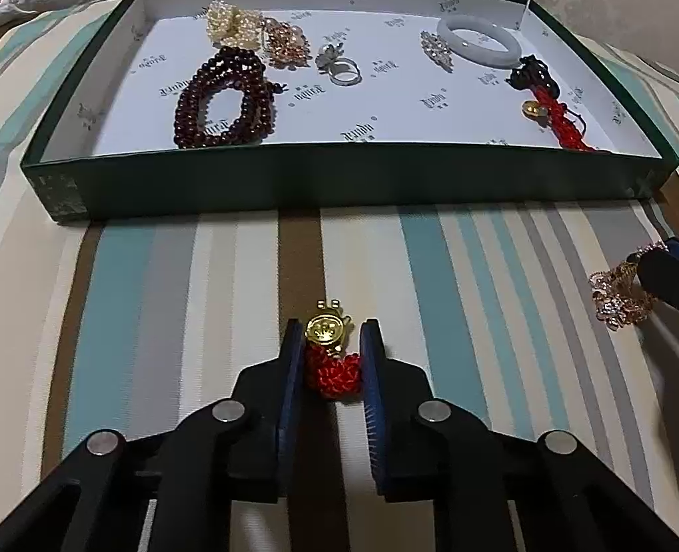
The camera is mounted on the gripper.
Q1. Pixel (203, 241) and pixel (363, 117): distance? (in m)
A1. 0.107 m.

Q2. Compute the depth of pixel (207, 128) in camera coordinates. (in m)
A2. 0.184 m.

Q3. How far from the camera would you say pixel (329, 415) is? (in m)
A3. 0.124 m.

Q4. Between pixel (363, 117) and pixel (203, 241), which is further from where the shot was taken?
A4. Pixel (363, 117).

